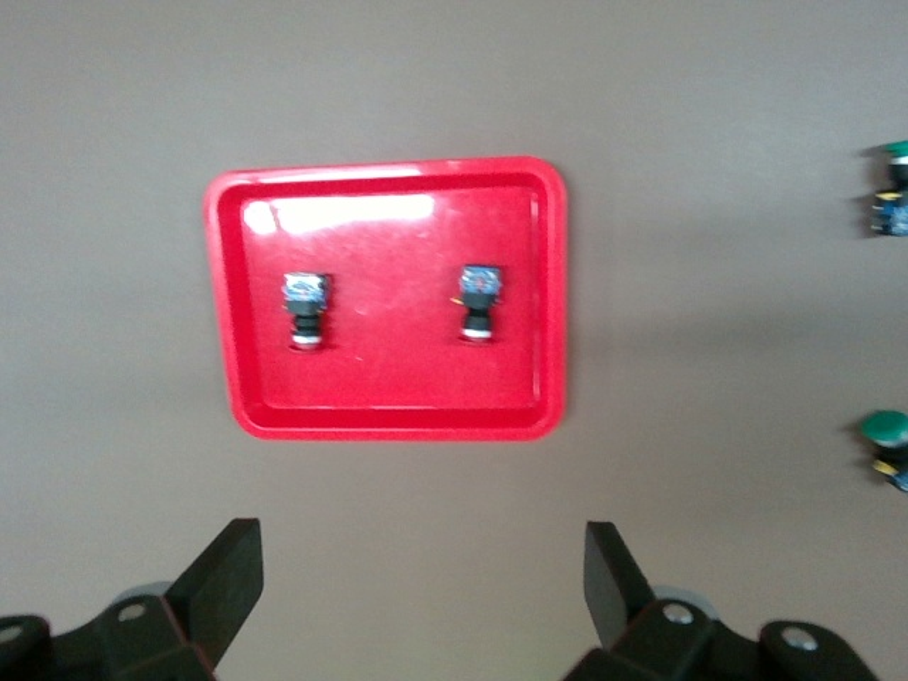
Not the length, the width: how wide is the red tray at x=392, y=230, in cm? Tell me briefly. The real-world width of the red tray at x=392, y=230 is close to 33.5 cm.
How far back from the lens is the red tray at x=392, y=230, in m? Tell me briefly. The depth of the red tray at x=392, y=230 is 0.528 m.
